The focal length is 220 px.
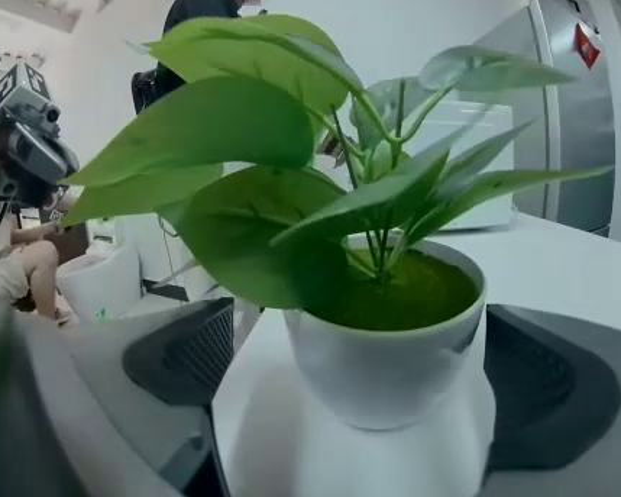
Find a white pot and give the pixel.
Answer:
[384,344]

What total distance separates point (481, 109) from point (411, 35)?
100.7 centimetres

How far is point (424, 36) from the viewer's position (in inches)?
29.09

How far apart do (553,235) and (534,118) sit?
476mm

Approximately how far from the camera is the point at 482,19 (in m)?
0.595

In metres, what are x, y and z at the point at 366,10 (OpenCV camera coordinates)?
(0.256, -1.295, 0.757)

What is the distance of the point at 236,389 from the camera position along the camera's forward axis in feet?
0.441

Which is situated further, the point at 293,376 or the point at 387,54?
the point at 387,54

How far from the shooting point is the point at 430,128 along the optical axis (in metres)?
0.317

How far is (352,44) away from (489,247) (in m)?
1.226

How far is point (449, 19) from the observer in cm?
65.8

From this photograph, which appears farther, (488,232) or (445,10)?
(445,10)

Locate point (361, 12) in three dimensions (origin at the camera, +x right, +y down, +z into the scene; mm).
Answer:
(224, -1285, 768)

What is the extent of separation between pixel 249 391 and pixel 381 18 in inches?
59.75

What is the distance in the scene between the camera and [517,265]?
0.212m

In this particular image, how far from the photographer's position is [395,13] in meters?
0.726

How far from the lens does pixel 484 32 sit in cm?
62.7

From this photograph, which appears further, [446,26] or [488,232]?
[446,26]
